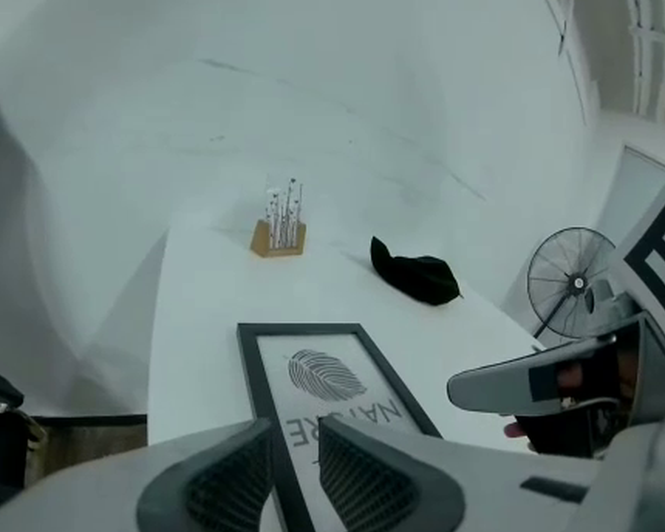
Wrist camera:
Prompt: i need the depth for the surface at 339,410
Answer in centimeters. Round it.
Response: Somewhere near 17 centimetres.

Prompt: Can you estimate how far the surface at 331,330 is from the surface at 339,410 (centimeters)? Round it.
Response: The distance is about 11 centimetres.

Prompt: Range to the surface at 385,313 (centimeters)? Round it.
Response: The depth is 38 centimetres.

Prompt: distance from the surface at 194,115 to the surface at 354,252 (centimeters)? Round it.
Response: About 48 centimetres, straight-line.

